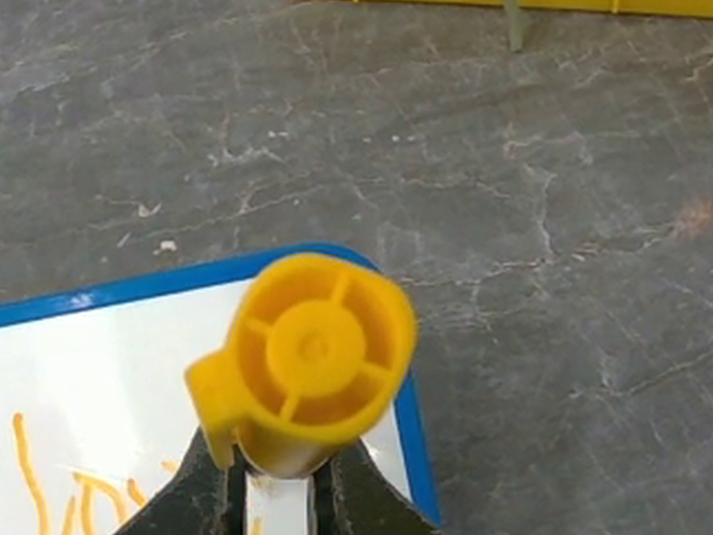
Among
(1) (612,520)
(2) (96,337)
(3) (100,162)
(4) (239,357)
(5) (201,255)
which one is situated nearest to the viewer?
(4) (239,357)

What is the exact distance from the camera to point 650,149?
39.0cm

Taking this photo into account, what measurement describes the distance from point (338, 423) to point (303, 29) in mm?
408

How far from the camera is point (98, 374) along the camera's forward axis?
0.222 meters

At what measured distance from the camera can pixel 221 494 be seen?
10.4 cm

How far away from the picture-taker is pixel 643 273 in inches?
14.29

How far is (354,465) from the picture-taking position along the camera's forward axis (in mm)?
116

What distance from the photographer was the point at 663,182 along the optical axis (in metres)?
0.382

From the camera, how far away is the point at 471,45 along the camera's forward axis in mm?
434

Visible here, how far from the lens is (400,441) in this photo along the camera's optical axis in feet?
0.725

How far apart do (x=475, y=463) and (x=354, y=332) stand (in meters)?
0.277

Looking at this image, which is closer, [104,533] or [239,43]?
[104,533]

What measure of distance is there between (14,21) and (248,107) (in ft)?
0.547

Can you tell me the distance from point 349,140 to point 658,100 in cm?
14.0

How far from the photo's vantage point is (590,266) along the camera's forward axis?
0.367 m

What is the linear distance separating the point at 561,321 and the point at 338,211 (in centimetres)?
11.1

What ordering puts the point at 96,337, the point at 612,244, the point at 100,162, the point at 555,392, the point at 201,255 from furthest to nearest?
the point at 100,162 → the point at 201,255 → the point at 612,244 → the point at 555,392 → the point at 96,337

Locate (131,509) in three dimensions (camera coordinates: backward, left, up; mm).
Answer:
(-227, 61, -66)

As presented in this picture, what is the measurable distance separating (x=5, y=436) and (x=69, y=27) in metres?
0.323

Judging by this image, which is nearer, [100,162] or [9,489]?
[9,489]

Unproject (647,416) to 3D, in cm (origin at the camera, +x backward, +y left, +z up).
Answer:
(-33.4, -11.1, -5.7)

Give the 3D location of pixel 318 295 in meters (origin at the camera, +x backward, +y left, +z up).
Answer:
(-0.071, 0.003, -0.002)

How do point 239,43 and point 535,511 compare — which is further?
point 239,43
